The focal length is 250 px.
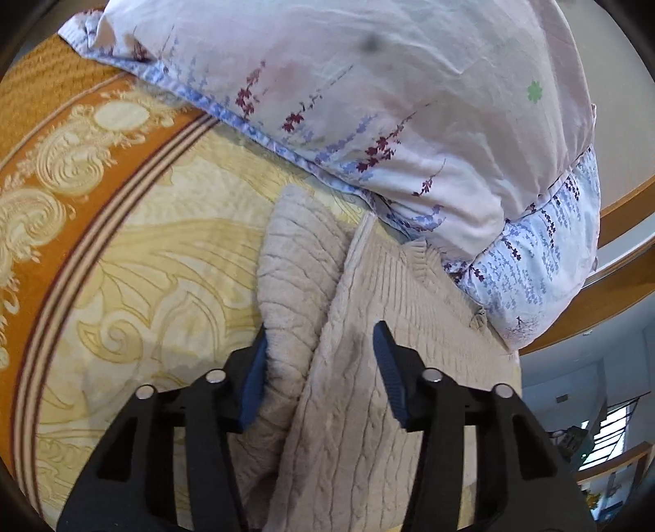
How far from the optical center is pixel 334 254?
5.73 inches

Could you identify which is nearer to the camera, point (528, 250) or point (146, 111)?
point (146, 111)

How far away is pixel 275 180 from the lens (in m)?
0.18

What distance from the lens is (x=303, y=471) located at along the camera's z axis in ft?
0.26

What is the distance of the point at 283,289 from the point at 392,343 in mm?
55

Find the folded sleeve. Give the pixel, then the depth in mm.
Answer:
[295,287], 121 mm

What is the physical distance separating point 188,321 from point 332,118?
149 millimetres

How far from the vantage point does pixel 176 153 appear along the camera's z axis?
12.8 cm

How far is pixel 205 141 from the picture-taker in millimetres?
147

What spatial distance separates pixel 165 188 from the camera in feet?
0.38

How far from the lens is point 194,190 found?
12.9 centimetres

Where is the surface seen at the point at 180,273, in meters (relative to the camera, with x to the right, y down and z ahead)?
(-0.070, 0.003, 0.107)

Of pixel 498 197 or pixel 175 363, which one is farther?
pixel 498 197

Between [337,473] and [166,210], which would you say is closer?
[337,473]

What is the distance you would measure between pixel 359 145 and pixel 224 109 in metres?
0.11

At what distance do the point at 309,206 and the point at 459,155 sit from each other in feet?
0.48

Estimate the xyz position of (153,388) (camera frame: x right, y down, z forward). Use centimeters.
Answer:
(-5.7, 4.0, 6.2)

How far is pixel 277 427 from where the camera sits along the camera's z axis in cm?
8.9
